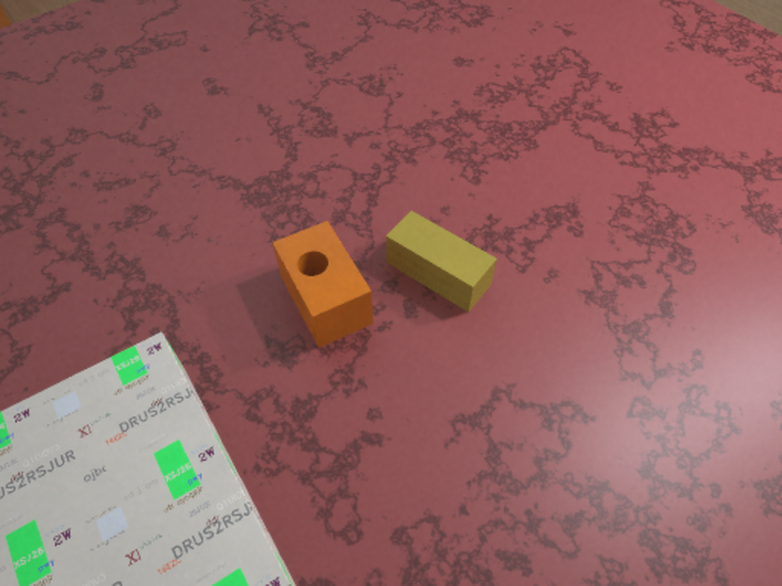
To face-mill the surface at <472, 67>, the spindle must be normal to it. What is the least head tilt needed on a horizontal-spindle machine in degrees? 90°
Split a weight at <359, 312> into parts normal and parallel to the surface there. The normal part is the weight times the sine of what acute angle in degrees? 0°
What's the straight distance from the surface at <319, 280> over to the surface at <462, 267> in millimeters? 126 mm
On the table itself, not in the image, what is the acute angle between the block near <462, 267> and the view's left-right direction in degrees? 37°
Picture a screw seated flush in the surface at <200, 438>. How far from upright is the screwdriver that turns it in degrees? 0°
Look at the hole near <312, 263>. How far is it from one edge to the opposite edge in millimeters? 27 mm
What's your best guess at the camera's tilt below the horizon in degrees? 56°
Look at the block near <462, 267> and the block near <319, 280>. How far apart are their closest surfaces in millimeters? 43 mm
